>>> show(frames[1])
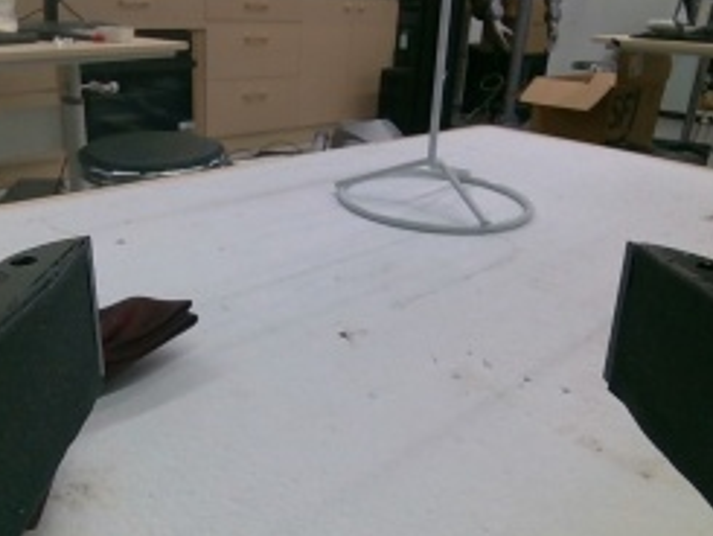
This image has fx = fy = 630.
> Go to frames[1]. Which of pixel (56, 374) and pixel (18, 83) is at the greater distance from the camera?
pixel (18, 83)
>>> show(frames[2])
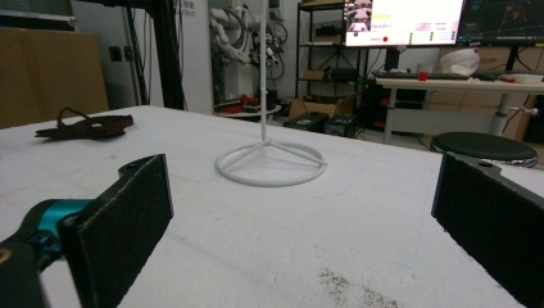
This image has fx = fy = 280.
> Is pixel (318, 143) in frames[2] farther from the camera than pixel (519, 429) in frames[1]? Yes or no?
yes
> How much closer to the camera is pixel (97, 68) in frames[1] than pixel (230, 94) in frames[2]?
1.05m
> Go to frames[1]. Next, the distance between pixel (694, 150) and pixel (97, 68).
approx. 2.37m
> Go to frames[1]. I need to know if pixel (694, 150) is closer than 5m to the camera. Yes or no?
yes
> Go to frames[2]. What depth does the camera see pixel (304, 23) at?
approx. 3.48m
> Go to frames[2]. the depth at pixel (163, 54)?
approx. 1.44m
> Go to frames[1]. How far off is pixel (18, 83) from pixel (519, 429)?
approx. 2.37m
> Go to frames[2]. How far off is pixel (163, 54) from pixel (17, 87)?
approx. 0.87m
